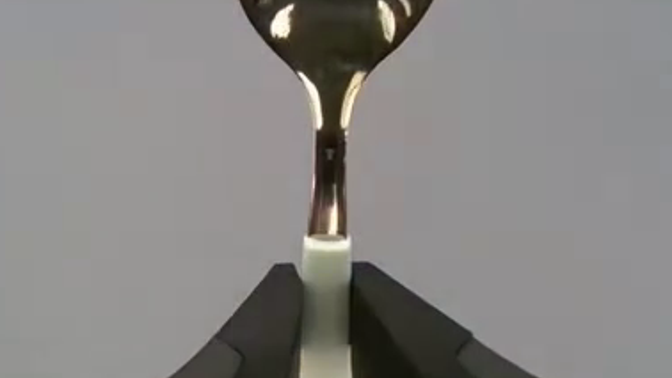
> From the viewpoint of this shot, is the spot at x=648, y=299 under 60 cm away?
yes
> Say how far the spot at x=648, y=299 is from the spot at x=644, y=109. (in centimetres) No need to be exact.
9 cm
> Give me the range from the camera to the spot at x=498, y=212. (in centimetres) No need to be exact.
27 cm
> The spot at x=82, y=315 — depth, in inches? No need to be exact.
10 in
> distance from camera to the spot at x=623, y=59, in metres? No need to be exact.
0.29 m
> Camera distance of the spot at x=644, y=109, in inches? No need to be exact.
11 in
